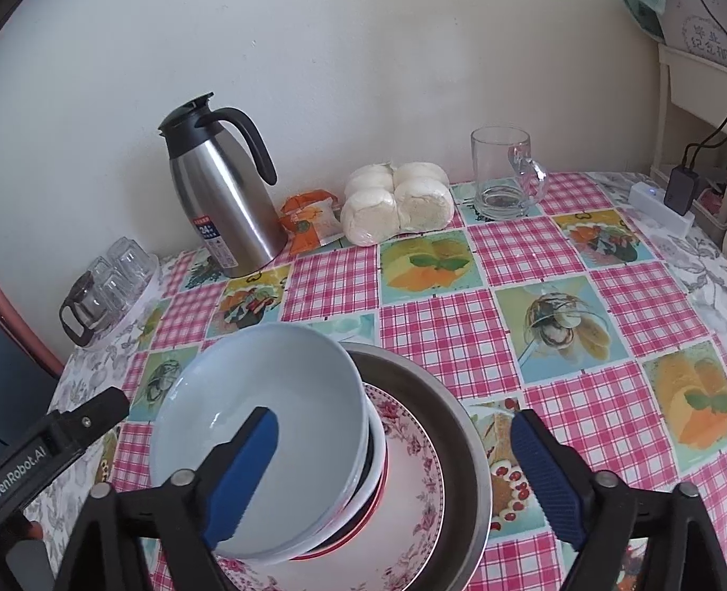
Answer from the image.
The z-distance from the camera to the pale blue bowl at (306, 423) is 148 mm.
Measured from the camera, the checked tablecloth at (560, 408) is 221 mm away.
The estimated distance from the spot at pixel (237, 85) to the checked tablecloth at (560, 408) is 618 mm.
Going straight from the floral plate at (401, 540) to the steel pan at (470, 455) covers 72 mm.
The z-distance from the camera to the steel pan at (470, 455) is 170 mm.
The distance between the lens and the floral plate at (401, 540) is 161 mm.
The camera's distance to the spot at pixel (162, 362) comes out to 399 mm.
